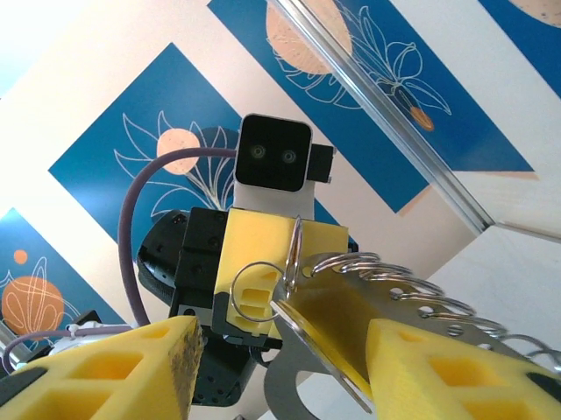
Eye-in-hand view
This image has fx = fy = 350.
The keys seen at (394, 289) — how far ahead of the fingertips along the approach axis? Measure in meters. 0.010
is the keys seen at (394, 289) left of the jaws no
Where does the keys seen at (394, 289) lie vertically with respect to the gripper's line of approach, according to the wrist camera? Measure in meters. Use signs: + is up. 0.007
